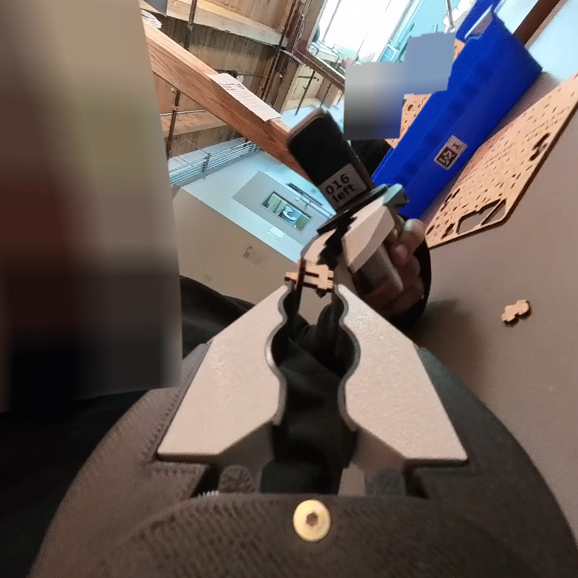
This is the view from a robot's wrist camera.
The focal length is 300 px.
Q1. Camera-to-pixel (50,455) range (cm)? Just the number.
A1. 23.5

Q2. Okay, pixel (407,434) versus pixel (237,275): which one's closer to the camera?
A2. pixel (407,434)

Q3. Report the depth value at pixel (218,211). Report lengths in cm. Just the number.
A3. 452.6

